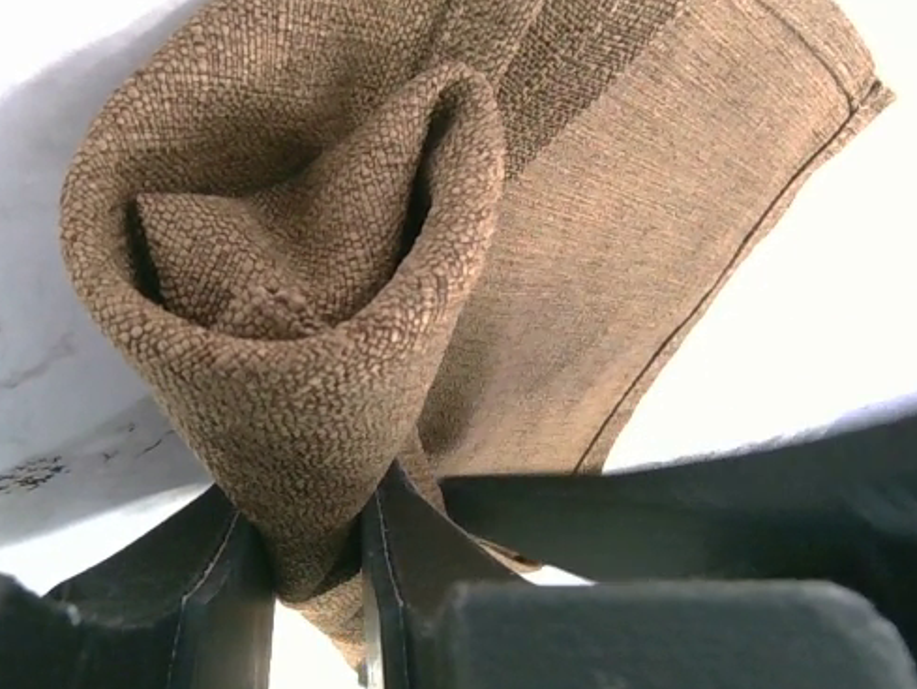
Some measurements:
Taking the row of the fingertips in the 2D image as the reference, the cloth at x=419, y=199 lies above it.
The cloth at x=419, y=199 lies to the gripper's right.
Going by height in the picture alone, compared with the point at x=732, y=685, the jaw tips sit higher.
